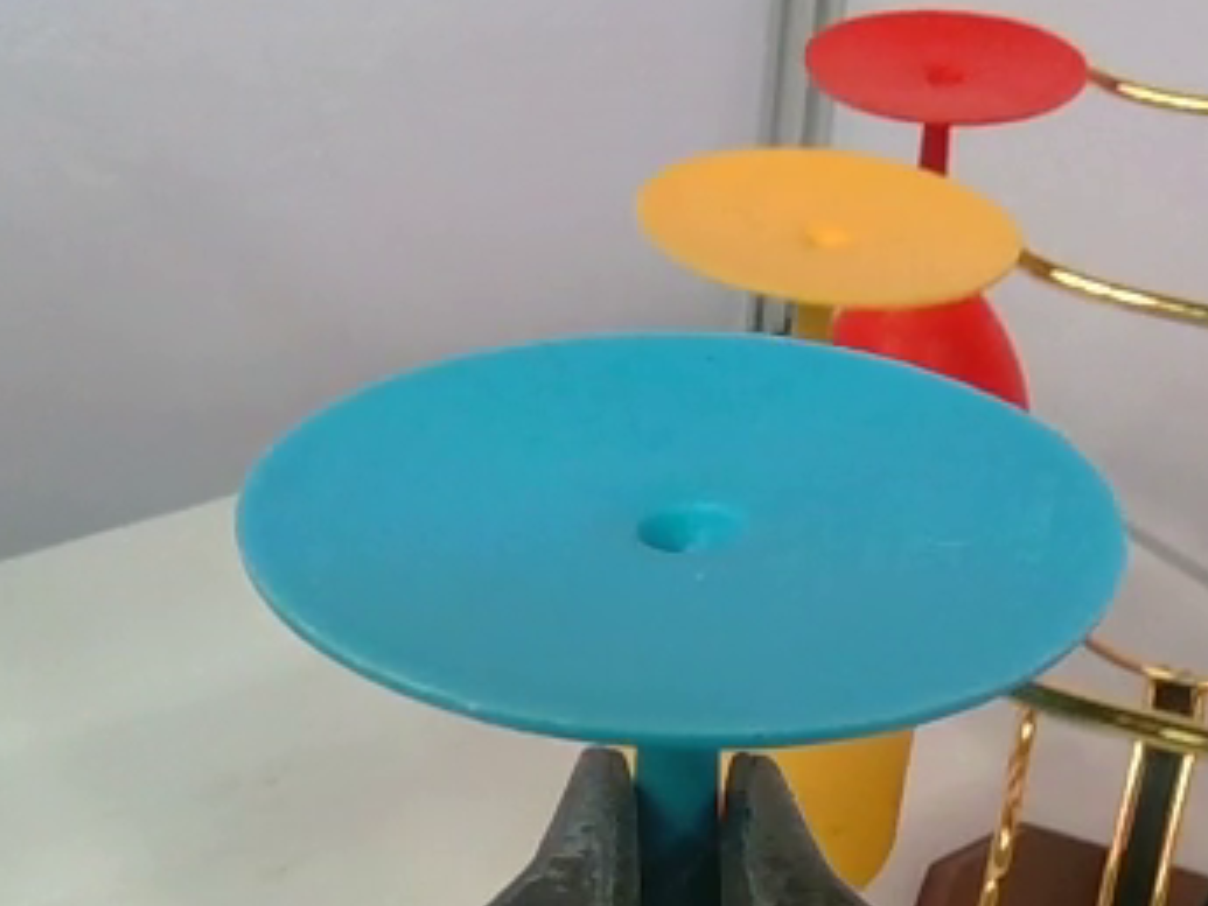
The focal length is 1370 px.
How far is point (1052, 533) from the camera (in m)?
0.117
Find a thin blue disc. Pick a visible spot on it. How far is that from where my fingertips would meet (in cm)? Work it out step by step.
Where the fingertips would meet: at (687, 780), depth ≈ 14.9 cm
Thin blue disc: at (660, 540), depth ≈ 12.1 cm
Ahead = object depth - fingertip depth = 12.1 - 14.9 = -2.8 cm
Right of the fingertips ≈ -0.2 cm
Down from the fingertips ≈ -2.4 cm
Straight-line distance = √(ahead² + right² + down²) = √((-2.8)² + (-0.2)² + (-2.4)²) = 3.7 cm
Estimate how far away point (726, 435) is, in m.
0.130
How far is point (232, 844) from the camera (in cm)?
49.0
